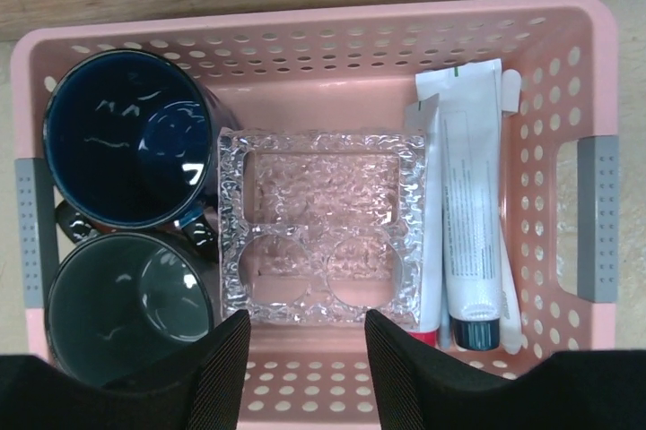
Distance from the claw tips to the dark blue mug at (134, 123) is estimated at 18.5 cm.
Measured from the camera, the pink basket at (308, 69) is 24.8 cm away.
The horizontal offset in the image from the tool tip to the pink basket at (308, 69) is 0.1 cm to the right.
